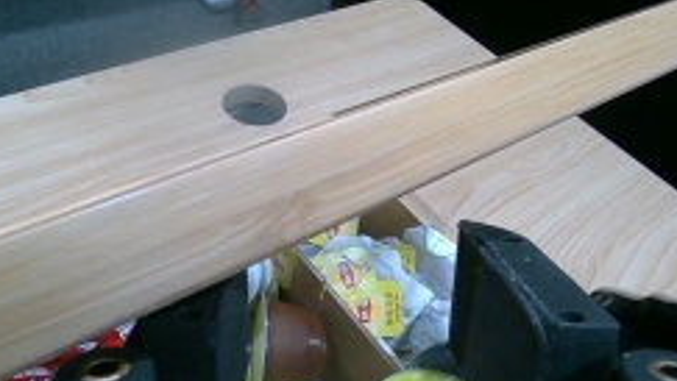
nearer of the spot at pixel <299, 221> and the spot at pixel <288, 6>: spot at pixel <299, 221>
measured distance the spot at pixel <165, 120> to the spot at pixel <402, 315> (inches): 9.5
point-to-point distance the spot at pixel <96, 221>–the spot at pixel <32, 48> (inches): 63.9
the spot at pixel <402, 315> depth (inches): 11.4
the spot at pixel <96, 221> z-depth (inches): 2.6
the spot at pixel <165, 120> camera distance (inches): 17.2
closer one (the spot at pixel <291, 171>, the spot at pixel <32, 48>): spot at pixel <291, 171>
